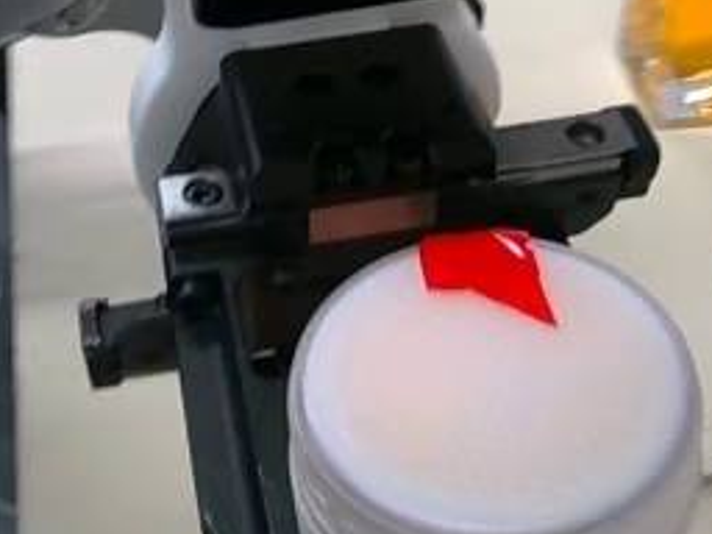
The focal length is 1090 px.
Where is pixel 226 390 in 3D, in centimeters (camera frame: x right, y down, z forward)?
(-1.7, 1.7, 14.8)

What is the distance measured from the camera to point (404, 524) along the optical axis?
0.089 m

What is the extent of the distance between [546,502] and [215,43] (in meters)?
0.093

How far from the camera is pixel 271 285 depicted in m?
0.156

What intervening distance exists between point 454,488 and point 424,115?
0.077 meters

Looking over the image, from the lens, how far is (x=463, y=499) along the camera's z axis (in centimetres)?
9.0

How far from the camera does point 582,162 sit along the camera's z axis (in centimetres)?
16.8

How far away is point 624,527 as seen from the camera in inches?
3.56

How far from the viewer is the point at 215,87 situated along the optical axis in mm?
165

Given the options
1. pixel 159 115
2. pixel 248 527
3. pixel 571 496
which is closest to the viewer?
pixel 571 496

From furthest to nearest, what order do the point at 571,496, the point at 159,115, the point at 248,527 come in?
the point at 159,115, the point at 248,527, the point at 571,496

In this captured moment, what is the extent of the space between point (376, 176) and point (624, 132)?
4.6cm

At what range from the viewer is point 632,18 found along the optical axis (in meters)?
0.433

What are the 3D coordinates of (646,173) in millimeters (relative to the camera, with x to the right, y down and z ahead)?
(45, -15, 174)

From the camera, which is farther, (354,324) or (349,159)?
(349,159)

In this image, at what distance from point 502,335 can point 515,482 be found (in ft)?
0.046

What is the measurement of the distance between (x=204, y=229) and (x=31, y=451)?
7.96 inches

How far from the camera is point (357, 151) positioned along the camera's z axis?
0.497 ft

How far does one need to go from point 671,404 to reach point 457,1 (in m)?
0.087

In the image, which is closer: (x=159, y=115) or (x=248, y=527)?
(x=248, y=527)

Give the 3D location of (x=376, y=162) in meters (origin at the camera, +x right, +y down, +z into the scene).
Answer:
(0.003, -0.014, 0.151)

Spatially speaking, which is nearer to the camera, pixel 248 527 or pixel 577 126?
pixel 248 527

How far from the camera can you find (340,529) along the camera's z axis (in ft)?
0.315
